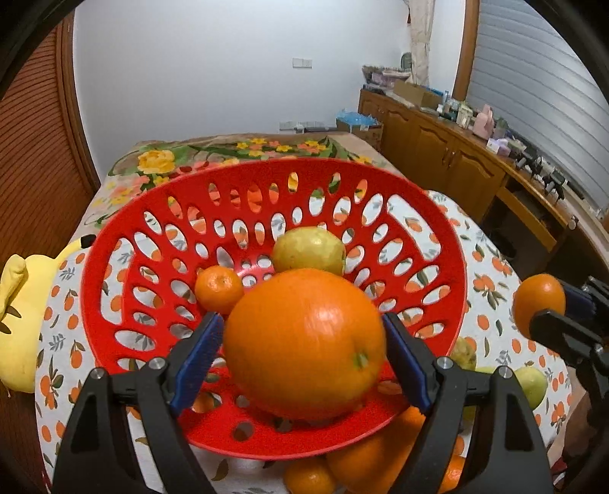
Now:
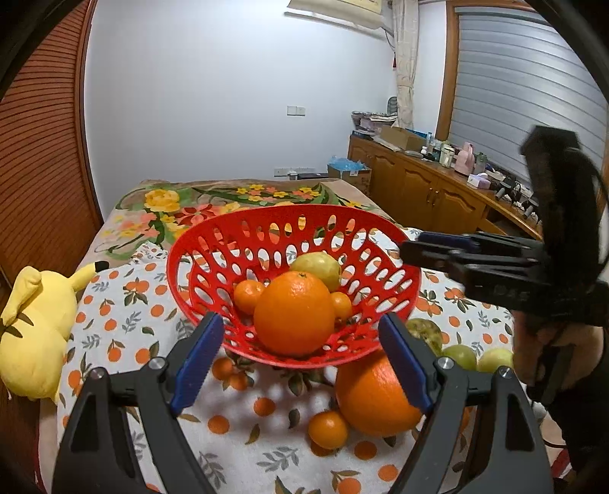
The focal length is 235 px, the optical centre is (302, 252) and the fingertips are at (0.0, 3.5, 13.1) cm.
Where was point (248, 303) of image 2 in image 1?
[210, 300]
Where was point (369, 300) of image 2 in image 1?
[383, 303]
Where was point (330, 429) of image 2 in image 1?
[312, 485]
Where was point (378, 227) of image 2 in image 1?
[398, 193]
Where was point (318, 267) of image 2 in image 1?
[313, 252]
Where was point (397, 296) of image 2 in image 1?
[424, 306]
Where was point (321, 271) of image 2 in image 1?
[317, 257]
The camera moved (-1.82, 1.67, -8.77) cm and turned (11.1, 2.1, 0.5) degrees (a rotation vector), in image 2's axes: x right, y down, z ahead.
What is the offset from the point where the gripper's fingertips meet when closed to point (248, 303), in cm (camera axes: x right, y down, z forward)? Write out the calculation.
Same point in image 1: (210, 300)
Lens distortion: small
With the camera's turn undone = (210, 300) rotated by (-11.1, -2.1, -0.5) degrees = (194, 352)
Disparity in x = 194 - 248 = -54 px
Pixels from centre = 194 - 302 = -108 px
Depth = (focal length · move right - pixels from centre · move ahead) / disparity = (235 · (-1.82) - (-108) · (-8.77)) / (-54) = (-427.7 - 947.16) / (-54) = -1374.86 / (-54) = 25.5 cm
Right of the camera ≈ -6.1 cm
Down from the camera ≈ 5.7 cm
From the fingertips = (right, down, depth) - fingertips = (-6.1, 5.7, 25.5) - (0.0, 3.5, 13.1) = (-6.1, 2.2, 12.4) cm
Would closing now pinch that exact spot? no
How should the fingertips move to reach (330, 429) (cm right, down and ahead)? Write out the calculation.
Same point in image 1: (312, 485)
Lens distortion: too large to triangulate
Depth by eye ≈ 14.7 cm
Right of the camera ≈ 2.2 cm
Down from the camera ≈ 14.2 cm
From the fingertips = (right, down, depth) - fingertips = (2.2, 14.2, 14.7) - (0.0, 3.5, 13.1) = (2.2, 10.7, 1.6) cm
Would closing now pinch that exact spot? no
